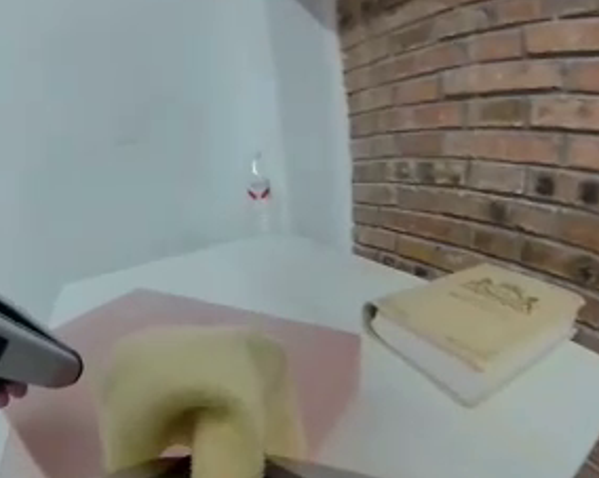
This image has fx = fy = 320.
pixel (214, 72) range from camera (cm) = 84.0
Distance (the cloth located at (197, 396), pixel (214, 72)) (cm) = 93.5
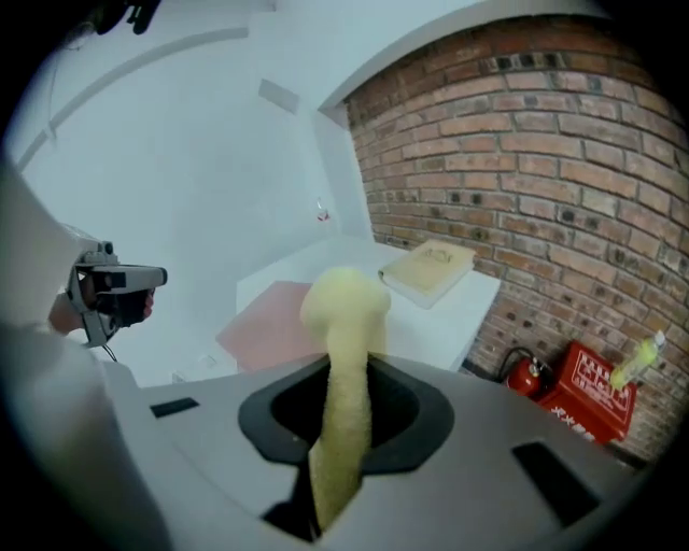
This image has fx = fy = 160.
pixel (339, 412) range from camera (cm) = 7.3
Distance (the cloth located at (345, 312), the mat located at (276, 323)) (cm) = 27.1
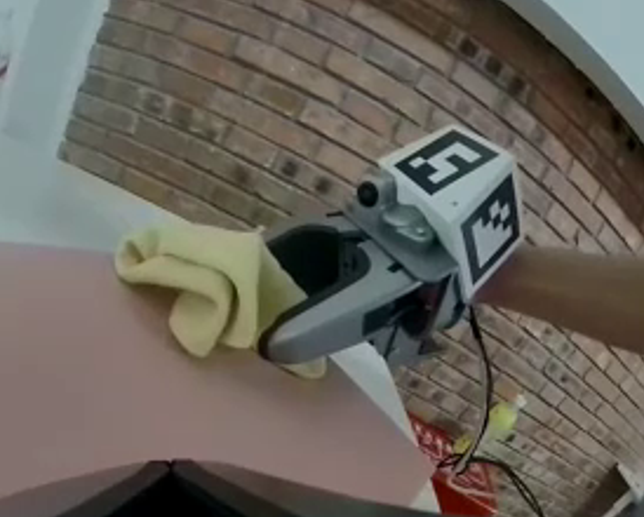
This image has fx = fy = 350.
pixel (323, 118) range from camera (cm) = 74.9
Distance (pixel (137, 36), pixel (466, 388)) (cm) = 118.4
